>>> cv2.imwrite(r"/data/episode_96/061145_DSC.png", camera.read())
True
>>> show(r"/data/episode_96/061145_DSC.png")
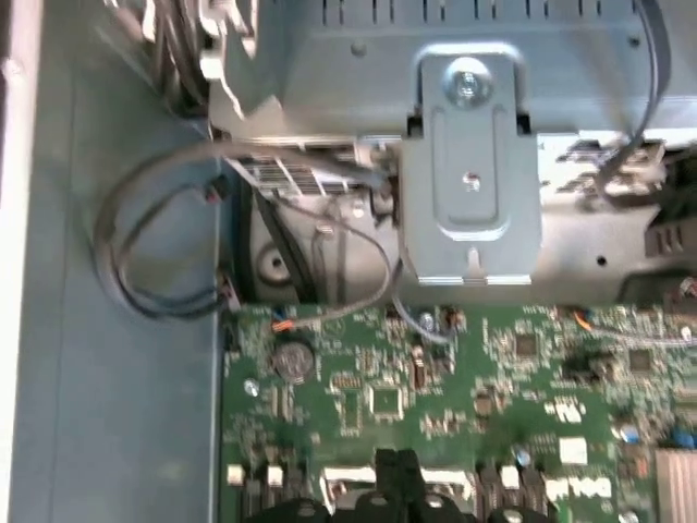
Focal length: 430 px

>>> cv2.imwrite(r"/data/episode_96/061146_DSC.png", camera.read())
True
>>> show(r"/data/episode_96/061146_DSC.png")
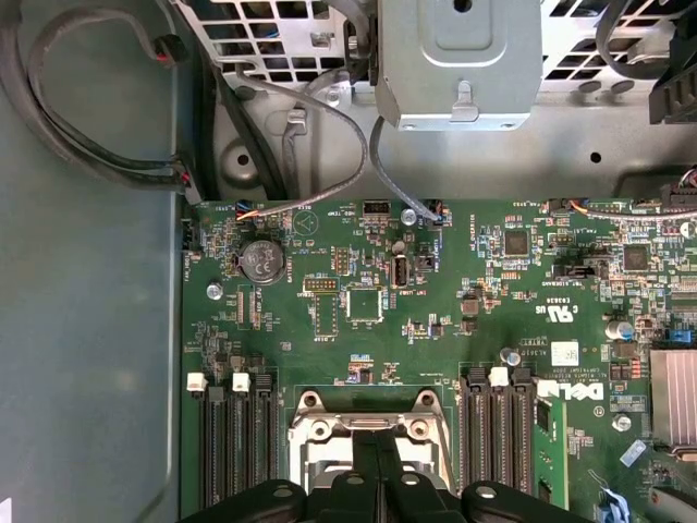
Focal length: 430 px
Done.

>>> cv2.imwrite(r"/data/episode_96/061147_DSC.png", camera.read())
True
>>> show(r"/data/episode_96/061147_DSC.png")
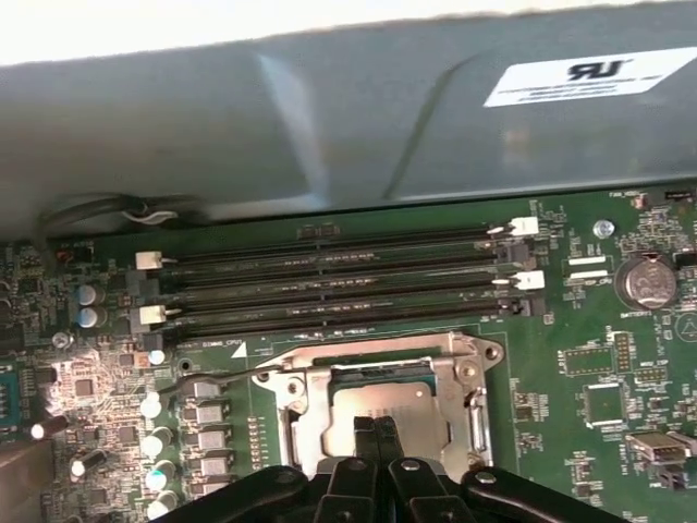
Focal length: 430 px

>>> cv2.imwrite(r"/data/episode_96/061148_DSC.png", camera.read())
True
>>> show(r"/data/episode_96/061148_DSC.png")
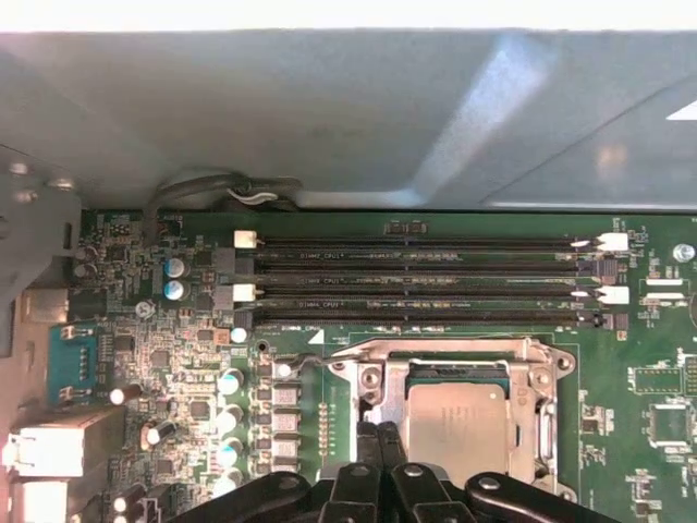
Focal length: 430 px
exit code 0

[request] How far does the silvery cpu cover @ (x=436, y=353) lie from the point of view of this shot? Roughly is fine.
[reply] 18 cm
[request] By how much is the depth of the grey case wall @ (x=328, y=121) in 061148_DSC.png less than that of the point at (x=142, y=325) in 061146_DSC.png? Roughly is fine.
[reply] 8 cm
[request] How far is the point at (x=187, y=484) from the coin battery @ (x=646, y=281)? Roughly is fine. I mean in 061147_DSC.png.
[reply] 20 cm
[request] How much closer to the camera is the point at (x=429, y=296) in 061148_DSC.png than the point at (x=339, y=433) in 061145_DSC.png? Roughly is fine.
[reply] 5 cm
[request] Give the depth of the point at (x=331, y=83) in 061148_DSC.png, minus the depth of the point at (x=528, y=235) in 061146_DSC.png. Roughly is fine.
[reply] -13 cm
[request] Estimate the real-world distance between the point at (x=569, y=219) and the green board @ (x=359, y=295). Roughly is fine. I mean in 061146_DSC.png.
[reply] 11 cm
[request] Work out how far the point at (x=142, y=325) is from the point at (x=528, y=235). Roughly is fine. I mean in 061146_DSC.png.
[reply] 18 cm
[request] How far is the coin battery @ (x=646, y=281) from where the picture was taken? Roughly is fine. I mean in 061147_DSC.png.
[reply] 17 cm
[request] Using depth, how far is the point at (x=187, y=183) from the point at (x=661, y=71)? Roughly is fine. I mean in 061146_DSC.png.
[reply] 21 cm
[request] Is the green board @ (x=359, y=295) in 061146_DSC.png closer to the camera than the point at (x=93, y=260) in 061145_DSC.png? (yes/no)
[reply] No
